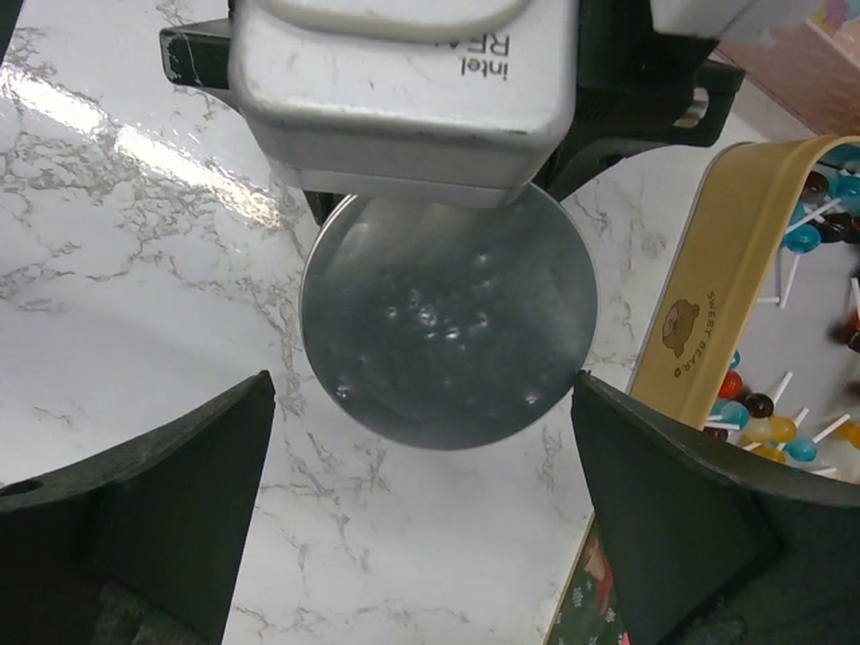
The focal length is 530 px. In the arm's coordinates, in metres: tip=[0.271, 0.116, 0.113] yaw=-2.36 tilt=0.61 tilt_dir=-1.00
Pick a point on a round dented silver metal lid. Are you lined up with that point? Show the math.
Round dented silver metal lid: pixel (449, 316)
Going straight down, the gripper lands at: (420, 396)
Gap right in the picture ≈ 0.008 m
Gap up in the picture ≈ 0.023 m
Picture right, in the arm's axes = (cos(yaw), sin(yaw)) = (cos(-2.36), sin(-2.36)) = (-0.710, -0.704)
Picture up, in the arm's axes = (-sin(yaw), cos(yaw)) = (0.704, -0.710)
Move = gap right × picture right + gap up × picture up = 0.008 × (-0.710, -0.704) + 0.023 × (0.704, -0.710) = (0.011, -0.022) m
Goal = tip + move = (0.271, 0.116) + (0.011, -0.022) = (0.282, 0.094) m
Length of the move = √(0.011² + (-0.022)²) = 0.025 m
Lined up (within 0.02 m)? 0.025 ≥ 0.02, so no
